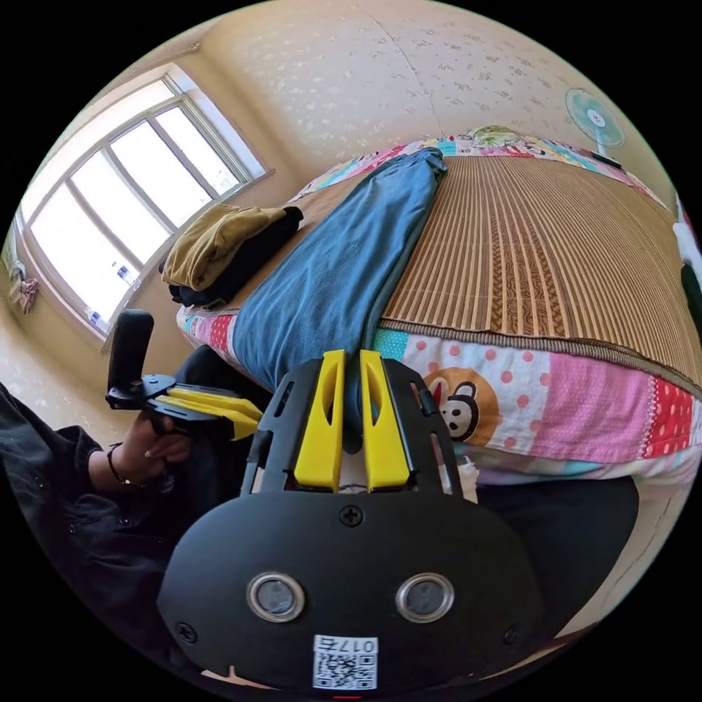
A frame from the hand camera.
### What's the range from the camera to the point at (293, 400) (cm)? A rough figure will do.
about 9 cm

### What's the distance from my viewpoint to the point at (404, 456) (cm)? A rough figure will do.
about 6 cm

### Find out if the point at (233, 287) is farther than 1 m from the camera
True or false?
false

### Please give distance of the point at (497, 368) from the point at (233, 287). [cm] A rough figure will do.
about 52 cm

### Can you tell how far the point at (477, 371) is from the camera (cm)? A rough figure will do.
about 13 cm

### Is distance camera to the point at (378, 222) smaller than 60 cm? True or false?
true

